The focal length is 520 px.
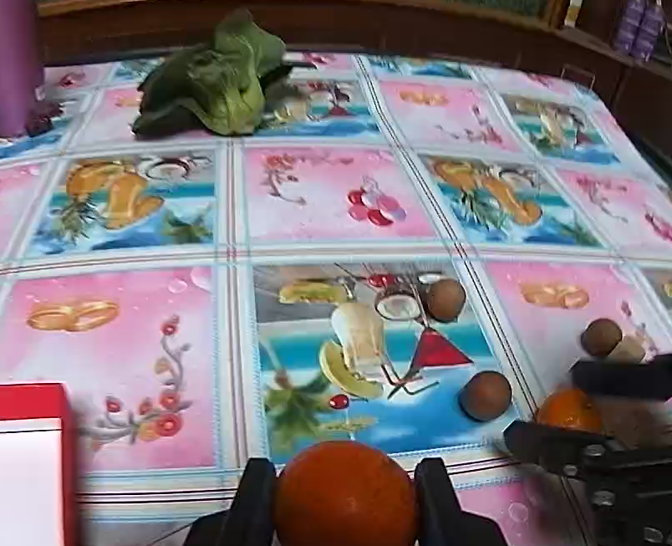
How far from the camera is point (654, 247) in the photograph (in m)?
0.385

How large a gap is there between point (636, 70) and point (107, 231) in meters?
1.521

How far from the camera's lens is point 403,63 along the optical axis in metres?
0.574

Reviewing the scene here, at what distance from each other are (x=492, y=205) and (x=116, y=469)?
12.52 inches

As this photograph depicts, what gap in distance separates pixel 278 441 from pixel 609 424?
6.79 inches

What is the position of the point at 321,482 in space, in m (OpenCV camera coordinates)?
(-0.003, 0.043, 0.099)

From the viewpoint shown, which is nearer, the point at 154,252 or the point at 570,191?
the point at 154,252

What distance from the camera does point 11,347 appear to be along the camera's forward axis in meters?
0.228

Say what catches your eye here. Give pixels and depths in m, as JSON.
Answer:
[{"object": "orange", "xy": [345, 512], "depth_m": 0.096}, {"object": "tabletop", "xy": [147, 347], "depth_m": 0.241}]

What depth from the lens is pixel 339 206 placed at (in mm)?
353

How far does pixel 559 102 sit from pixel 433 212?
13.74 inches

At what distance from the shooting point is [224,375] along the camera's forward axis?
0.234m

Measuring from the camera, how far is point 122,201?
333 millimetres

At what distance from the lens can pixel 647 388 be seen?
19.9 cm

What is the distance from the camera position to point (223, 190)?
354 millimetres

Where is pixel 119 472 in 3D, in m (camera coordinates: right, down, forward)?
(-0.091, 0.080, 0.188)

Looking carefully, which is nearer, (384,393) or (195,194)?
(384,393)
